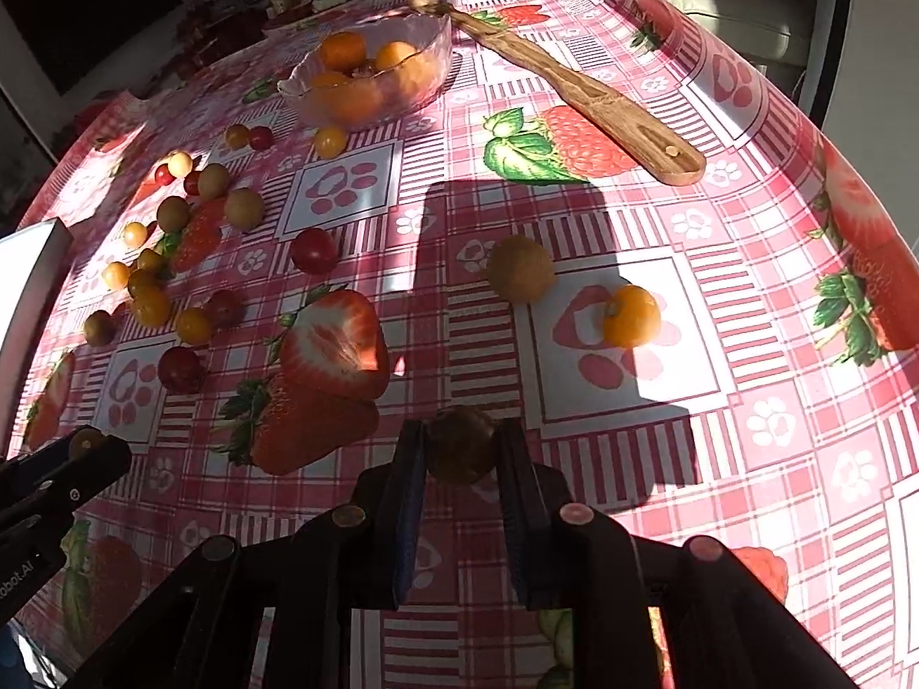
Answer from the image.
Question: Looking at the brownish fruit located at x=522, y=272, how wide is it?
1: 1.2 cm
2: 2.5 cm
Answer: 2

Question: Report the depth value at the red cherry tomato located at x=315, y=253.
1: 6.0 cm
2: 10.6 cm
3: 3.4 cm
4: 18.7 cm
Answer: 4

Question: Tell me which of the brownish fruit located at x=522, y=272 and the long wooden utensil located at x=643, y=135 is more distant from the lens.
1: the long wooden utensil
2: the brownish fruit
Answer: 1

